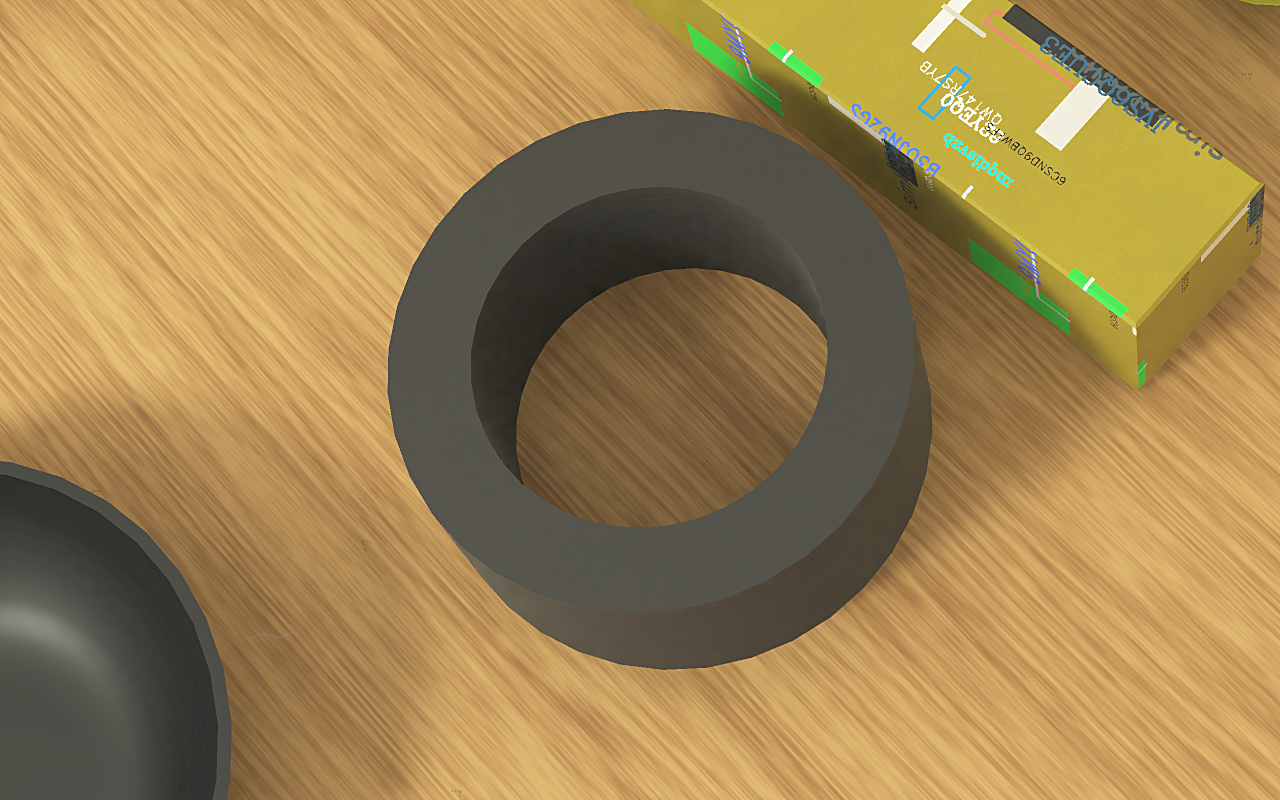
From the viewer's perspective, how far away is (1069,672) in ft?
2.191

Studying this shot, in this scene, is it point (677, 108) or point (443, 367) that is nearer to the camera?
point (443, 367)

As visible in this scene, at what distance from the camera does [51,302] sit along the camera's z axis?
0.736 metres

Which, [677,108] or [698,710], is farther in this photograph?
[677,108]

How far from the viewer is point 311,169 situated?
737 millimetres

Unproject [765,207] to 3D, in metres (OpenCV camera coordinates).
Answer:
(0.027, -0.041, 0.662)

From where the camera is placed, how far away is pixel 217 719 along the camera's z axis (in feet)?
2.156

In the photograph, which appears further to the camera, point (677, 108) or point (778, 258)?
point (677, 108)

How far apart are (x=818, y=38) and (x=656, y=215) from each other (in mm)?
52

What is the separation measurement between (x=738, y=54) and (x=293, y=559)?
0.498 ft

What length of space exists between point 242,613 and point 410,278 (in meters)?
0.091

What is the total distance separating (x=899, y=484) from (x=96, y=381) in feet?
0.640

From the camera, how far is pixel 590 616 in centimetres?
64.6

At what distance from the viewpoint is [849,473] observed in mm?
640

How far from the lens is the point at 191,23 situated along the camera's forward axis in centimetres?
75.5

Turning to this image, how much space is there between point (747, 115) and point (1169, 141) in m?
0.108

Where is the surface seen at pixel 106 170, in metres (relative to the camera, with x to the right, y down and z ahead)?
(-0.127, -0.055, 0.745)

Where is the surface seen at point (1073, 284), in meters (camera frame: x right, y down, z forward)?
(0.091, -0.024, 0.655)

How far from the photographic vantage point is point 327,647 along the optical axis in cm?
69.7

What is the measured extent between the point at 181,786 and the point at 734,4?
0.685 ft

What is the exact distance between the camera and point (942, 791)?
0.664m
